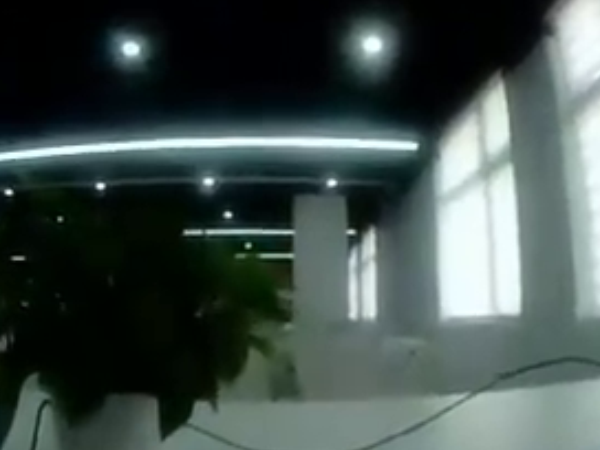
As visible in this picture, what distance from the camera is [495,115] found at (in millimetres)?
3114

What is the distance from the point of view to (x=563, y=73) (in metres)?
2.20

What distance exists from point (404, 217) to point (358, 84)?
1.95 m

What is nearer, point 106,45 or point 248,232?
point 106,45

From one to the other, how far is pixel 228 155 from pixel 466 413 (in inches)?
163.63

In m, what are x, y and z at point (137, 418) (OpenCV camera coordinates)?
(-0.152, 0.165, 0.376)

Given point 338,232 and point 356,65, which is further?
point 338,232

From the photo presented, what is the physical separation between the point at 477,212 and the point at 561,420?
9.470 feet

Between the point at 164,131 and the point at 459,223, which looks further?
the point at 164,131

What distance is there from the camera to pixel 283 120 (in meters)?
4.21

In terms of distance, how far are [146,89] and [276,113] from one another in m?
1.18

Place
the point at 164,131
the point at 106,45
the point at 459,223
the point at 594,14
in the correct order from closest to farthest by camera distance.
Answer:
the point at 594,14
the point at 106,45
the point at 459,223
the point at 164,131

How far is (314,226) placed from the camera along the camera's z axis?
5451mm

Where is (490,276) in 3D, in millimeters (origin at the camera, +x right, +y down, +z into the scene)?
(1339, 351, 3085)

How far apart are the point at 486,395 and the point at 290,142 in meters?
3.60

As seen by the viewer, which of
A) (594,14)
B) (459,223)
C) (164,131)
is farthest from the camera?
(164,131)

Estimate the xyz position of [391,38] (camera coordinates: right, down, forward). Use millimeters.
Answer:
(609, -1362, 3154)

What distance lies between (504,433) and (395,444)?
183 millimetres

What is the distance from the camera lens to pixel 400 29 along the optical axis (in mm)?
3061

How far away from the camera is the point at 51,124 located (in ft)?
13.31

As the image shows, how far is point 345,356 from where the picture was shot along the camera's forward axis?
5.026ft

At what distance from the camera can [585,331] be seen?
1929 mm

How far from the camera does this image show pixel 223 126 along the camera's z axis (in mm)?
4275
